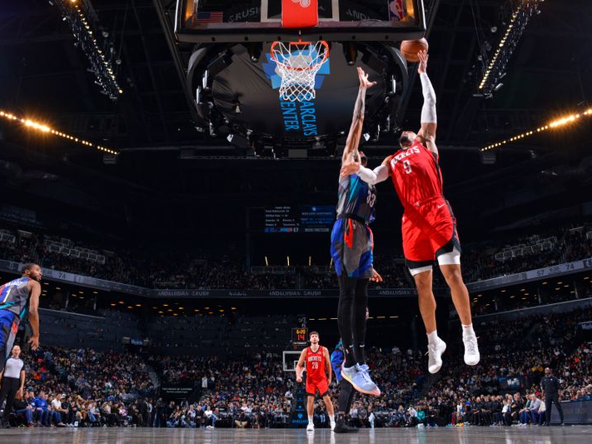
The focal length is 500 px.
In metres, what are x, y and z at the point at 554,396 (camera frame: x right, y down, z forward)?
(7.56, 5.08, 14.73)

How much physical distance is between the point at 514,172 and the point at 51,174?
2812cm

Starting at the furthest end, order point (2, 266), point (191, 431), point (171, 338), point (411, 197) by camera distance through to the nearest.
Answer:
point (171, 338) → point (2, 266) → point (191, 431) → point (411, 197)

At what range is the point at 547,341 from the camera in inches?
1123

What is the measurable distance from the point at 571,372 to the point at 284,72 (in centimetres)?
2045

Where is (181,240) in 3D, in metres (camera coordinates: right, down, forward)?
(-8.88, 1.42, 38.97)

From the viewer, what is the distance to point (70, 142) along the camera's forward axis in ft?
85.2

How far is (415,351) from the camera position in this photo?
33.8 meters

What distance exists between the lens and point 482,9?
19313 millimetres

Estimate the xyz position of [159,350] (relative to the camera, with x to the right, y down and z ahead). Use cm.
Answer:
(-954, 896, 3496)

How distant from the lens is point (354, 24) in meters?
6.98

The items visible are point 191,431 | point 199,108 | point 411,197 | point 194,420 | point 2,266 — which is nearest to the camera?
point 411,197

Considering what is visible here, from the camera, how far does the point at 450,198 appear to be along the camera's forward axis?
3289 centimetres

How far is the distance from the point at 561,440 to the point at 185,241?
120 ft

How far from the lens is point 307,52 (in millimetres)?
12207

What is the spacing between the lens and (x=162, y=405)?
25444 mm

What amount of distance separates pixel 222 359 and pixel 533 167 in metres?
22.5

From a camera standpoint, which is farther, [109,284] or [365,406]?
[109,284]

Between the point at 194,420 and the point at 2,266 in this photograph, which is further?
the point at 2,266

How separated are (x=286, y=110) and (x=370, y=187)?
34.3 feet

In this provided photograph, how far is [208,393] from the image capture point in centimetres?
2787

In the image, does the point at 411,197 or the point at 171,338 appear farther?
the point at 171,338

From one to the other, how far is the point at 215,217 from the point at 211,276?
4.78m
